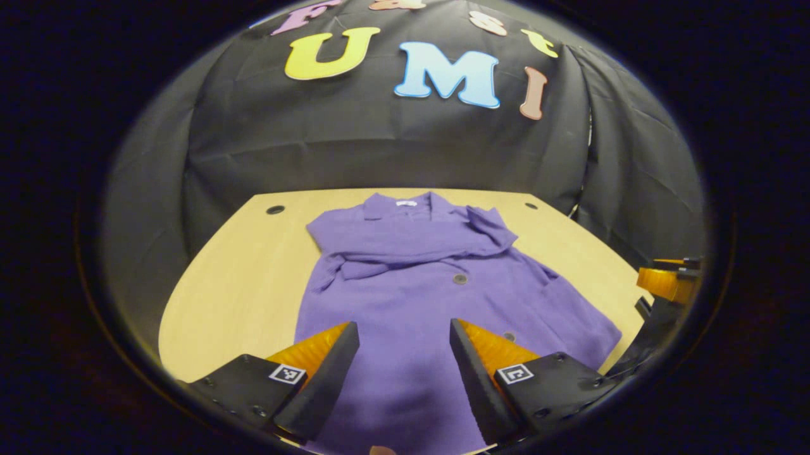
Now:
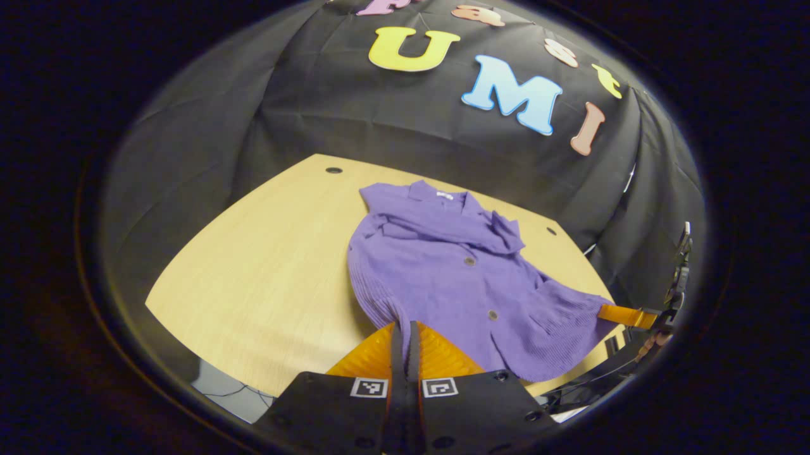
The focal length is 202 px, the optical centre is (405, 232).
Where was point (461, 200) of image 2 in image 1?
[427, 203]
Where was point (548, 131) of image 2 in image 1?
[495, 104]
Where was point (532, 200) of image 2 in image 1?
[500, 181]
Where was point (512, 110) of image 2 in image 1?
[451, 91]
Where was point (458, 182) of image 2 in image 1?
[416, 183]
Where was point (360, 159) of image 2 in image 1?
[302, 188]
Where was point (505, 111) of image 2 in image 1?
[444, 94]
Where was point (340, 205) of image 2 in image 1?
[289, 247]
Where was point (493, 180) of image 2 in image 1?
[453, 170]
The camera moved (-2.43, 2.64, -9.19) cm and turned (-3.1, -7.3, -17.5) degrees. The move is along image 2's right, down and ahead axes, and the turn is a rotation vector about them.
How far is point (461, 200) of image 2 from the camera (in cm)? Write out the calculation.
Match in image 1: (427, 203)
Lens distortion: small
Corrected for the turn = (427, 203) rotated by (3.1, 7.3, 17.5) degrees = (463, 203)
Disparity in y = 203 - 200 = 3 px, too small to triangulate
Estimated depth ≈ 64.5 cm
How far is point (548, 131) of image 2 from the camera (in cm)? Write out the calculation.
Match in image 1: (495, 104)
Lens distortion: too large to triangulate
Estimated depth ≈ 56.3 cm
